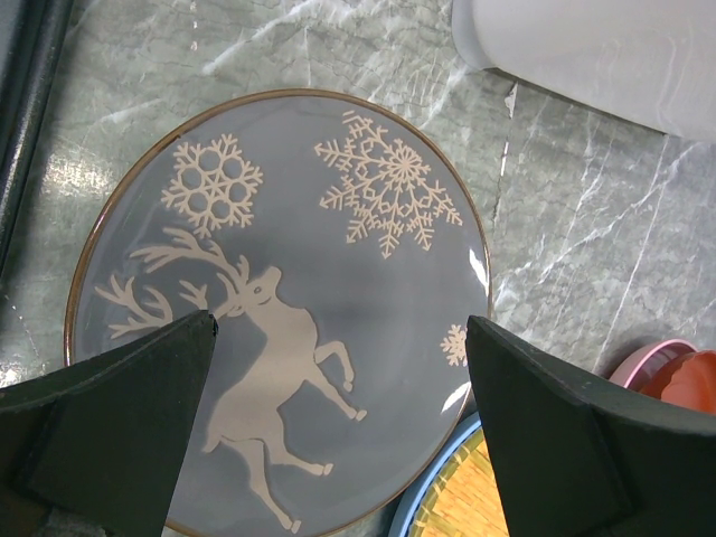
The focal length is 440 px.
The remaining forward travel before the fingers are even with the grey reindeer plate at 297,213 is 71 mm.
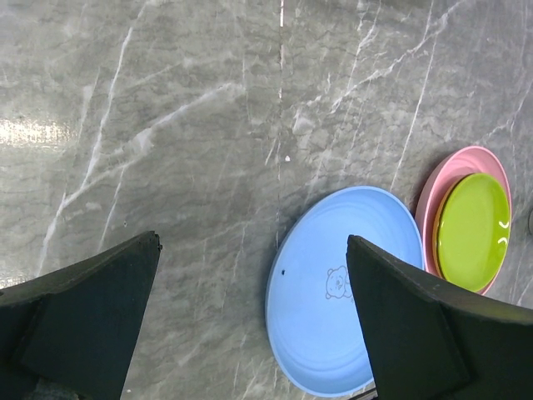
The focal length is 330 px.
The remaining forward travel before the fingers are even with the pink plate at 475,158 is 224 mm.
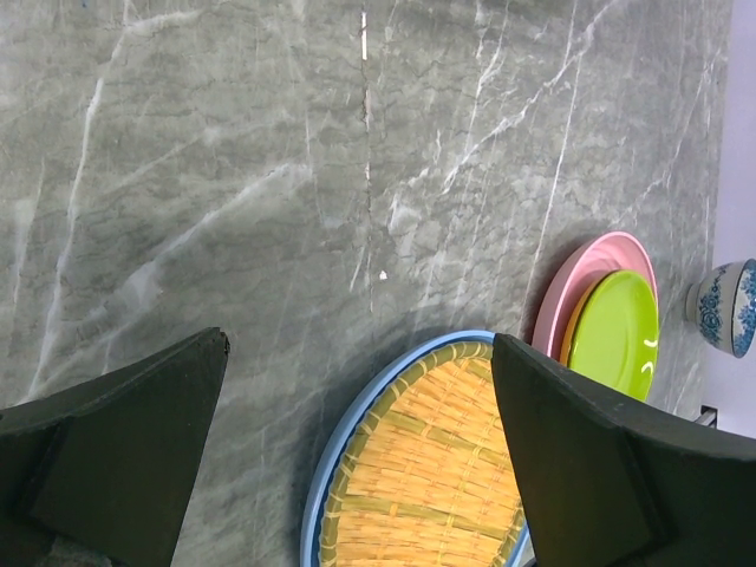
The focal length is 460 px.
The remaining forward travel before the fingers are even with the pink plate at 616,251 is 197 mm.
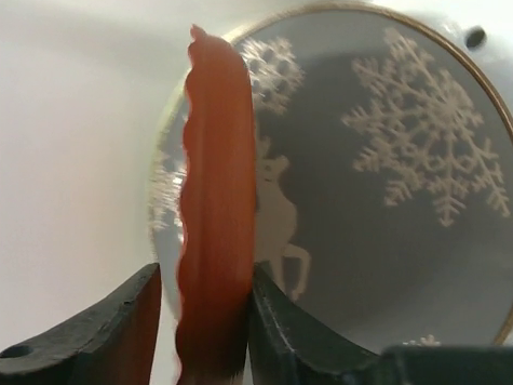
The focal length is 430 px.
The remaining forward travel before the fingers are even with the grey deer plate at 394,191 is 54 mm.
